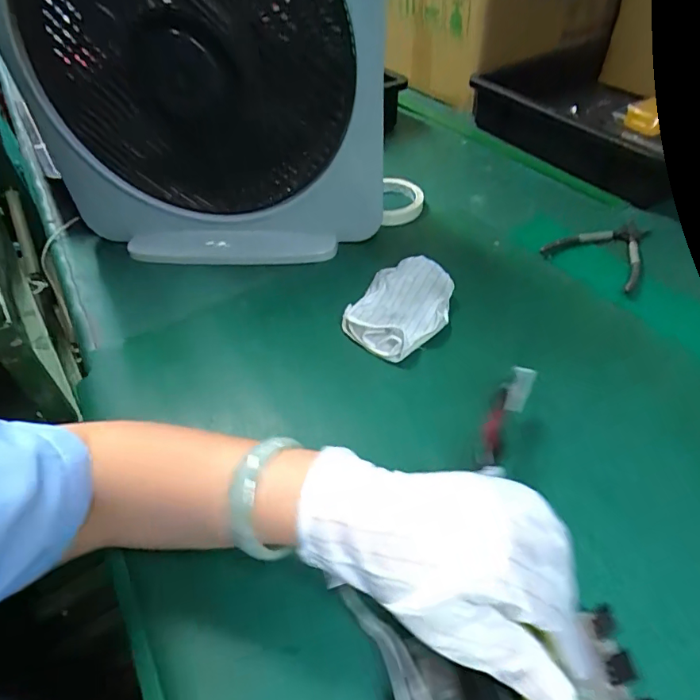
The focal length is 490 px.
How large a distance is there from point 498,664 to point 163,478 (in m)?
0.209

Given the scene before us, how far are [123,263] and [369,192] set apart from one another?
0.996 ft

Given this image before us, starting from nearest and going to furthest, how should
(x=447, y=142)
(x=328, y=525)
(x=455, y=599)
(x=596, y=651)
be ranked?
(x=455, y=599) → (x=328, y=525) → (x=596, y=651) → (x=447, y=142)

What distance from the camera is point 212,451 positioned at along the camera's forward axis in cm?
30.0

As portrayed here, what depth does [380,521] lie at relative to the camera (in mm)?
247

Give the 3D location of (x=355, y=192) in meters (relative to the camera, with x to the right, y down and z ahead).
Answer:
(0.007, -0.175, 0.540)

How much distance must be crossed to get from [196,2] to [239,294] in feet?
0.852

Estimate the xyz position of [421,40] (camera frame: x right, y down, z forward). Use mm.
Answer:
(132, -574, 902)

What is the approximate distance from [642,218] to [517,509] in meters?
0.531

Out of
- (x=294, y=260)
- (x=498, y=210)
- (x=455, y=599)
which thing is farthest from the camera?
(x=498, y=210)

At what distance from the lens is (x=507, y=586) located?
21.8 cm

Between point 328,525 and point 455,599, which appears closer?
point 455,599

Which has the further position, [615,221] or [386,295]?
[615,221]

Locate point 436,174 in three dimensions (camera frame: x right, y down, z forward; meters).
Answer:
(0.126, -0.256, 0.710)

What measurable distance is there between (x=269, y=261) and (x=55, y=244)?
0.916 feet

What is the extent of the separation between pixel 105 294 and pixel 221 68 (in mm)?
275

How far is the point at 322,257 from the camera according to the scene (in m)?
0.578

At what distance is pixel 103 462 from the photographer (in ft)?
0.981

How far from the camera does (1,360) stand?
13.80 inches

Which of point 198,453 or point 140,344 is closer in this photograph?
point 198,453

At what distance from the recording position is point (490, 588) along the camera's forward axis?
0.217m

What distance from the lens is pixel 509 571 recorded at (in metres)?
0.220

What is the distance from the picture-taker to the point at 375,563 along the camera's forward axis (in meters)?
0.237
